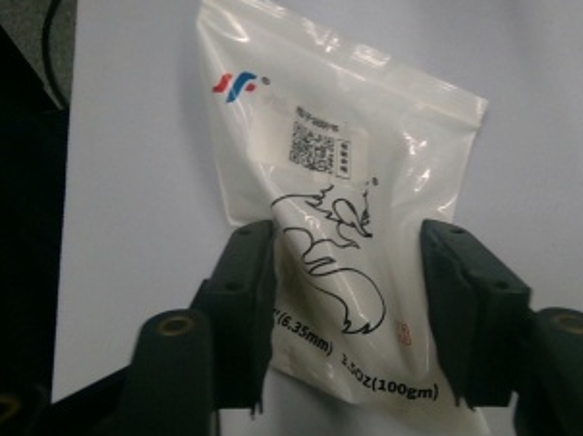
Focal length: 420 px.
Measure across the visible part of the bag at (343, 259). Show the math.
Physical size ≈ 8.4 cm
Edge pixels: (342, 38), (344, 399)
Size in the image = √((344 − 342)² + (399 − 38)²) = 361 px
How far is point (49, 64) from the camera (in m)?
0.866
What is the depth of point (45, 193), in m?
0.194
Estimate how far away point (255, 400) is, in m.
0.070
